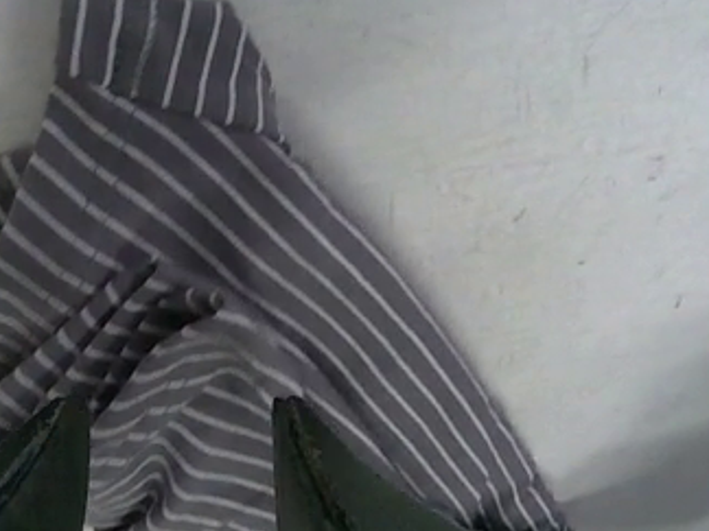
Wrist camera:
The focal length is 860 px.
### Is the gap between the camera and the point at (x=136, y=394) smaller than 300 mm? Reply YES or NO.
YES

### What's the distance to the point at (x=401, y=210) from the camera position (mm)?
around 213 mm

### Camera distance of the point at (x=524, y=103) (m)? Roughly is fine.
around 0.21 m

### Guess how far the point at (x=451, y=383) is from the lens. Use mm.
around 247 mm

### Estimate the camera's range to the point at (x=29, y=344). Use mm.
around 181 mm

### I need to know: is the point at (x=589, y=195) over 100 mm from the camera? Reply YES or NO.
YES

